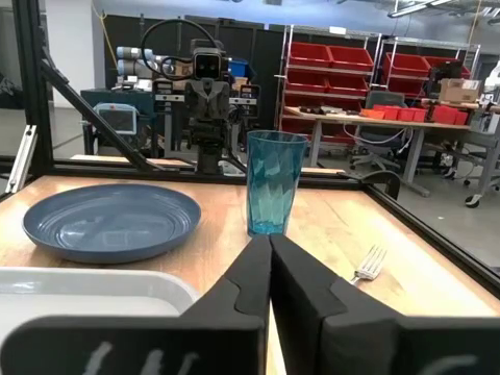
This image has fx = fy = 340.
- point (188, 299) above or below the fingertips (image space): Below
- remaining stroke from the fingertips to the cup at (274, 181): 352mm
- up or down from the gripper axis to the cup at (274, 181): Down
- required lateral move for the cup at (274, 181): Right
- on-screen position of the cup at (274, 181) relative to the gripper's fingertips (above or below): Above
